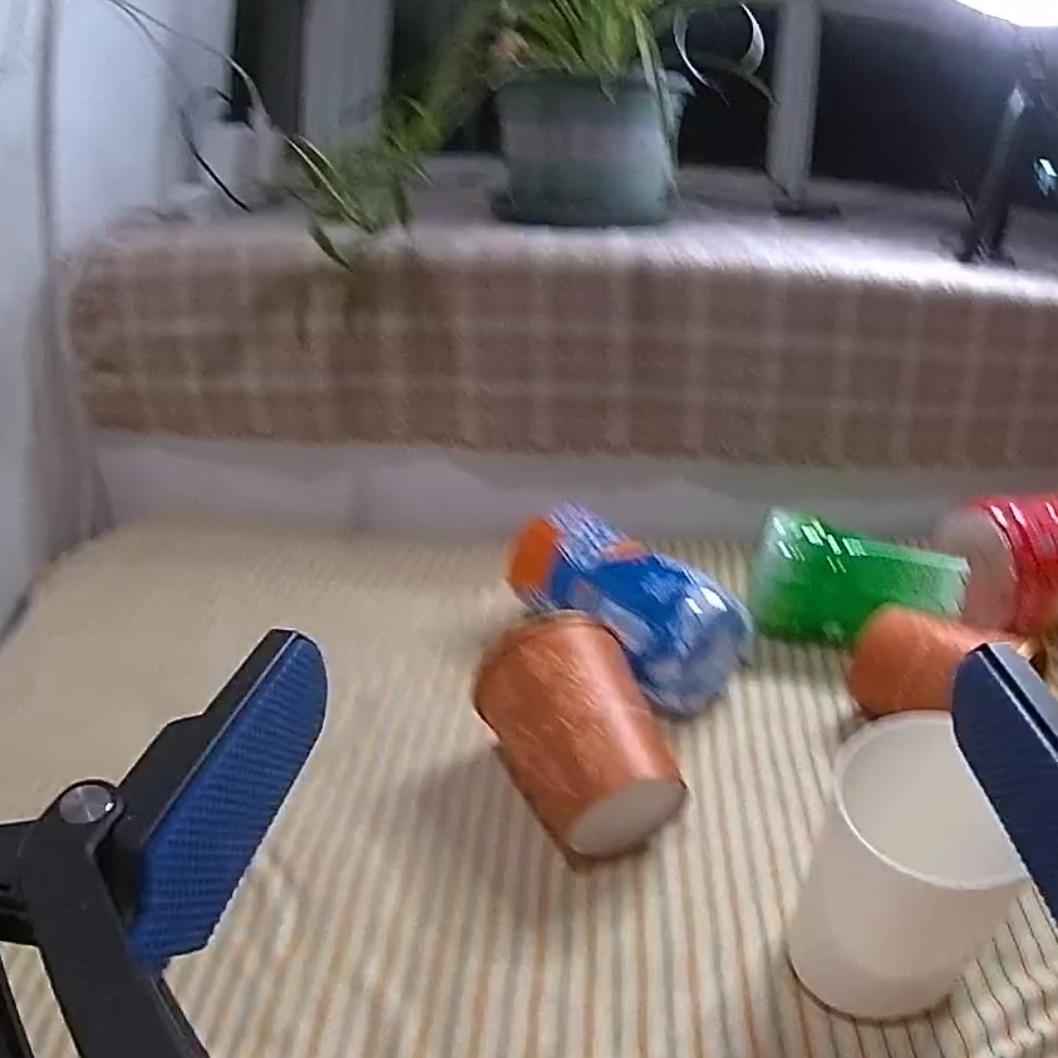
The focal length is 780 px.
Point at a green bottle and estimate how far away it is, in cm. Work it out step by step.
Location: (820, 581)
Endpoints: (841, 644), (868, 537)
Size in pixels = √((868 − 841)² + (644 − 537)²) = 110 px
True size ≈ 6.2 cm
Distance = focal length × true size / size in pixels = 780 × 6.2 / 110 = 44.0 cm
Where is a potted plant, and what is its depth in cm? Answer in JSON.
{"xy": [569, 54], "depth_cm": 51.4}
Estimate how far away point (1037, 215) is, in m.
1.27
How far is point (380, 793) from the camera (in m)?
0.30
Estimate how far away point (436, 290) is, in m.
0.46
